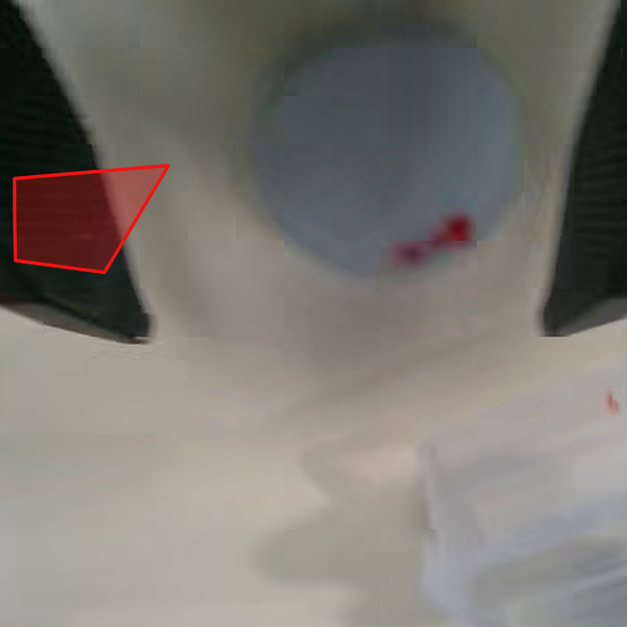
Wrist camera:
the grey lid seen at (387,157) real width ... 4.6 cm
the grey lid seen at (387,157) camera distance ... 9.4 cm
